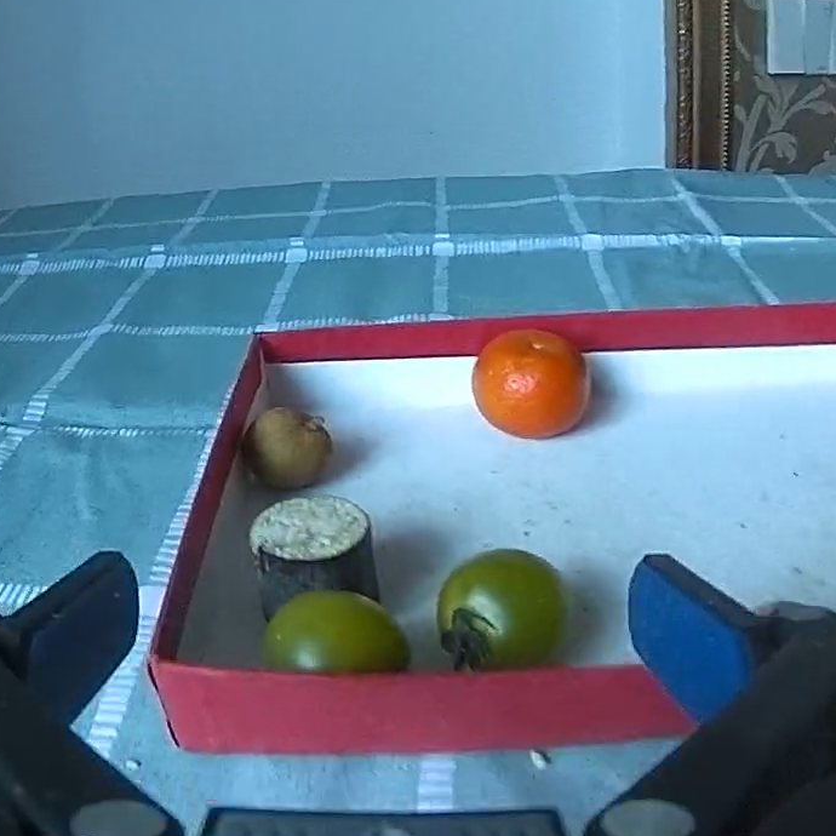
If the photo were rotated 90 degrees clockwise, which would be further right: the green tomato at 502,603 or the orange at 528,379? the orange
If a waterline drawn on the image rose steadily from its bottom edge, which of the green tomato at 502,603 or the orange at 528,379 would it reach last? the orange
